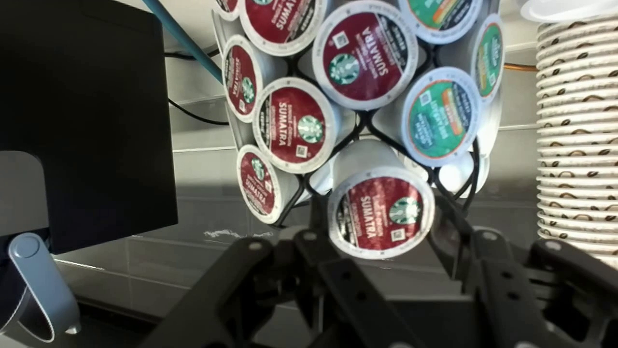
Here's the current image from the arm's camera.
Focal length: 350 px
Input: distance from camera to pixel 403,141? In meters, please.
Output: 0.16 meters
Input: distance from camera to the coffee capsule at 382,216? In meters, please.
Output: 0.16 meters
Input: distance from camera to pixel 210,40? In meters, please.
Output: 0.66 meters
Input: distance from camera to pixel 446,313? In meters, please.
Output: 0.09 meters
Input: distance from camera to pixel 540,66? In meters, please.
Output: 0.35 meters
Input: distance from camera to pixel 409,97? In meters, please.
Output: 0.16 meters
